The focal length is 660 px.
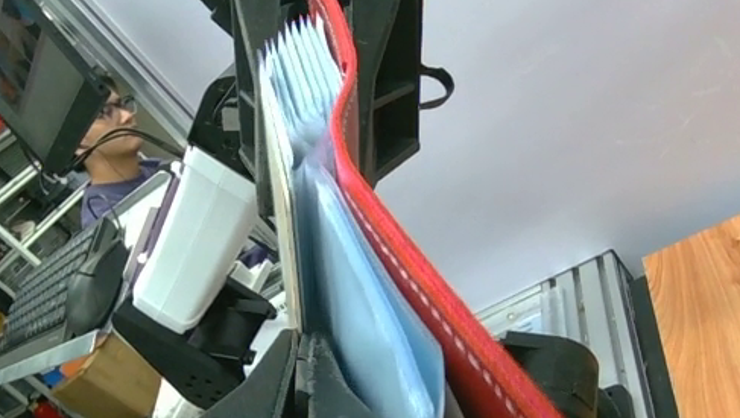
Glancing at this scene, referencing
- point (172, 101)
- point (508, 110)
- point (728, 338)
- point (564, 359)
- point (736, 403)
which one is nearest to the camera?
point (564, 359)

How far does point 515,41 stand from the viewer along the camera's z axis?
0.656 meters

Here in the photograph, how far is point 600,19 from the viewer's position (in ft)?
2.074

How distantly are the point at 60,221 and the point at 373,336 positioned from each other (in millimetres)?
4580

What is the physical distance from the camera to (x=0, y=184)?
417.4cm

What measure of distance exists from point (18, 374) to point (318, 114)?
0.698 m

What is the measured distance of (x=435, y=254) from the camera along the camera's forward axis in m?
0.796

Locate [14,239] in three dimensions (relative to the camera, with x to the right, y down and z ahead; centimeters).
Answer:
(-222.3, 18.8, 393.4)

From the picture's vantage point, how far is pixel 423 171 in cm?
74.3

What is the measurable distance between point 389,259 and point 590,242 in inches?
26.88

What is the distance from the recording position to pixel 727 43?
623mm

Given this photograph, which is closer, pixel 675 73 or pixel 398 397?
pixel 398 397

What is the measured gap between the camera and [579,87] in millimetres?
667

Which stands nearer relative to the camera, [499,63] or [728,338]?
[728,338]

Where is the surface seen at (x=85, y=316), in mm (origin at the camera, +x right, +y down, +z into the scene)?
(-256, 97, 567)

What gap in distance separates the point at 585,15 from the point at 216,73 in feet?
1.249

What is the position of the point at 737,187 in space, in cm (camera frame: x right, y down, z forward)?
(37.0, -2.0, 68.5)

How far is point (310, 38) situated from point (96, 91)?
48.7 centimetres

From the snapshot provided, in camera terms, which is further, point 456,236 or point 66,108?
point 456,236

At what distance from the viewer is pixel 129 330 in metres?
0.487

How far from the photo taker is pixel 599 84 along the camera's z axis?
26.05 inches

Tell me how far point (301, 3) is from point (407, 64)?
0.045 meters

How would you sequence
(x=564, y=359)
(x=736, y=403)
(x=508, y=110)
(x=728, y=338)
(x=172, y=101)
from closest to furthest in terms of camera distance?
(x=564, y=359), (x=736, y=403), (x=728, y=338), (x=508, y=110), (x=172, y=101)
